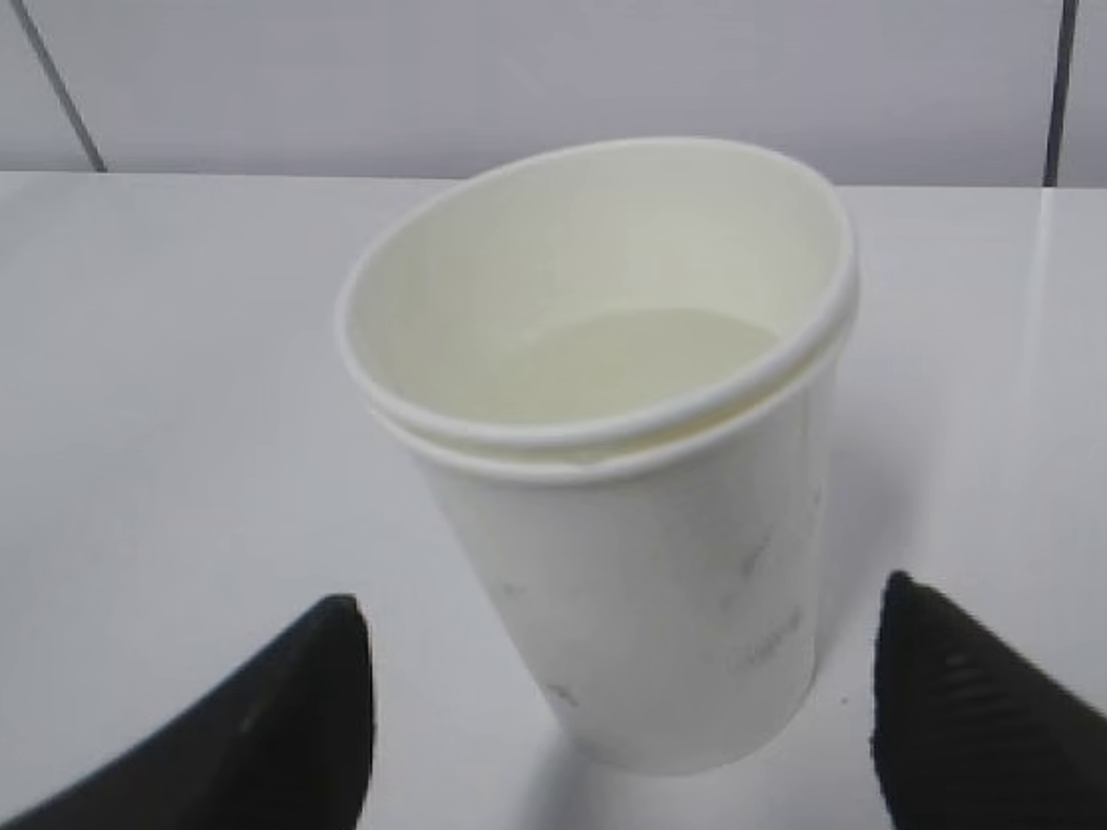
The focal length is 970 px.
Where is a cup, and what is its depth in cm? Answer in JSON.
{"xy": [598, 337], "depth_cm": 17.2}
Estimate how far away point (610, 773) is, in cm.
17.7
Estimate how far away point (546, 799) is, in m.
0.174
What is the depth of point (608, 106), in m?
0.355
